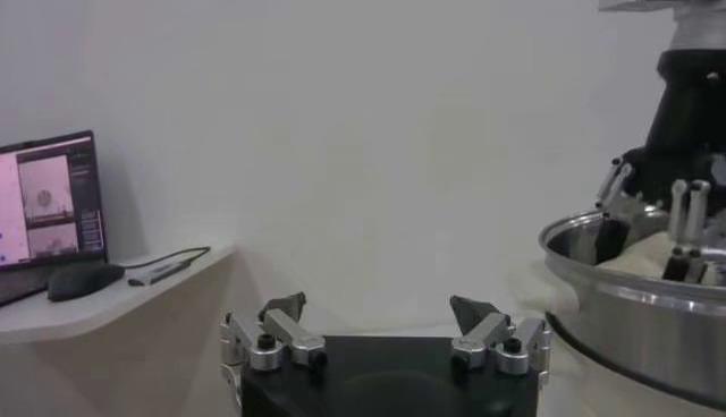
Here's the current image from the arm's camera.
Operator: How far away from the viewer does the laptop screen at [45, 198] sit?
Robot: Maybe 71.3cm.
Operator: How far away from the viewer does the spot at pixel [622, 382] sit?
Robot: Maybe 25.6cm.
Operator: How far away from the viewer does the spot at pixel [692, 71] sit?
Robot: Maybe 25.5cm.
Operator: How far away from the viewer does the spot at pixel [32, 355] sit?
Robot: Maybe 86.0cm.
Operator: How far away from the viewer does the spot at pixel [82, 325] sit?
Robot: Maybe 40.4cm.
Operator: How far away from the viewer does the spot at pixel [115, 385] sit?
Robot: Maybe 83.6cm.
Operator: Tell me the distance from the viewpoint to the spot at pixel [195, 134].
Robot: It's roughly 71.9cm from the lens.
